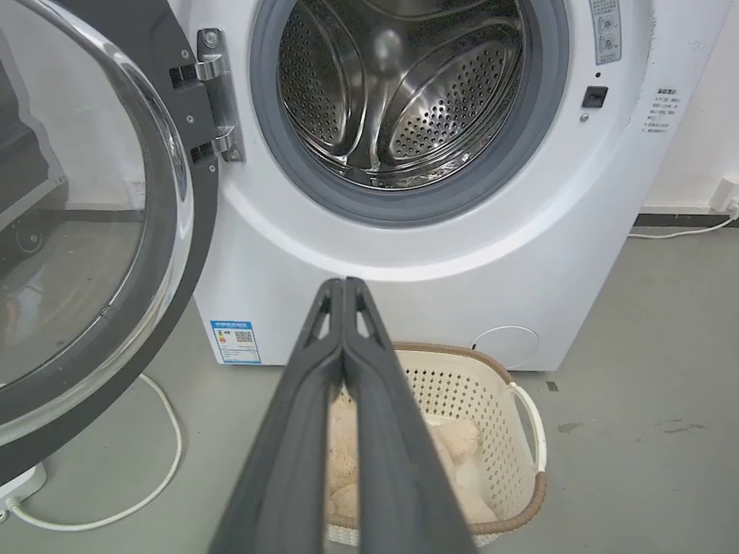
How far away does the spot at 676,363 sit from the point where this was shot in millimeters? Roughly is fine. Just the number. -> 740
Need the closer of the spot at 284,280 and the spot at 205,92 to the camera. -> spot at 205,92
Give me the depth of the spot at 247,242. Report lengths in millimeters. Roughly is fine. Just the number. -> 508
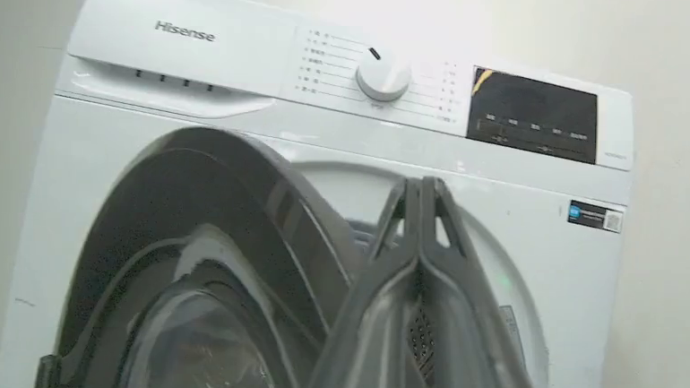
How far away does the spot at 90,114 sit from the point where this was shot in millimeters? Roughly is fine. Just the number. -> 435
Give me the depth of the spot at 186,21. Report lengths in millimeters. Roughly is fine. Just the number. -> 431
